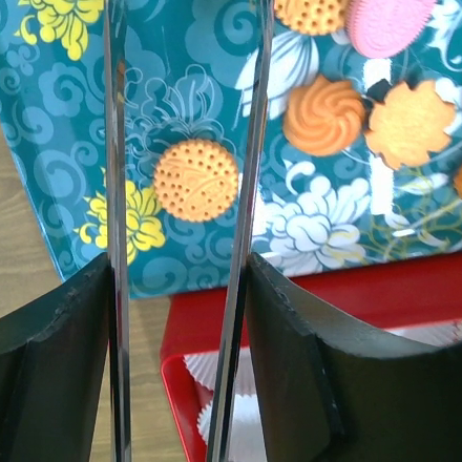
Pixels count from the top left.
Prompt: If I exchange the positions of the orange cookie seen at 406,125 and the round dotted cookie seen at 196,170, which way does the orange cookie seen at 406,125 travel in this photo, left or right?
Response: Left

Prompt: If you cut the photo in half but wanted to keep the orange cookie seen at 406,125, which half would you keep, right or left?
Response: Right

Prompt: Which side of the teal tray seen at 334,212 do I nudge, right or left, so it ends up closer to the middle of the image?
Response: Right

